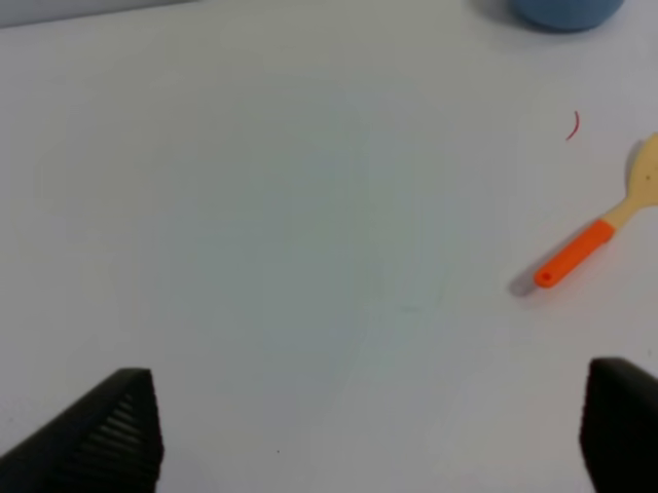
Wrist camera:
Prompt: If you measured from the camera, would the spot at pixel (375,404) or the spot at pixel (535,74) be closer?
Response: the spot at pixel (375,404)

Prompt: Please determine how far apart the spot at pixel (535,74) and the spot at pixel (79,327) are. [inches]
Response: 15.4 in

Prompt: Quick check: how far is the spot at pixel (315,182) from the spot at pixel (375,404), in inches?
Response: 6.8 in

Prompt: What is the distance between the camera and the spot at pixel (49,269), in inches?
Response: 16.5 in

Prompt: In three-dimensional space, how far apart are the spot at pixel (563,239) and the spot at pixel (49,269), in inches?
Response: 13.2 in

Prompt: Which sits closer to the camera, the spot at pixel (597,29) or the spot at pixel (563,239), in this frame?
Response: the spot at pixel (563,239)

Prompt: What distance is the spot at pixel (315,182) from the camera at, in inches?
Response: 17.8 in

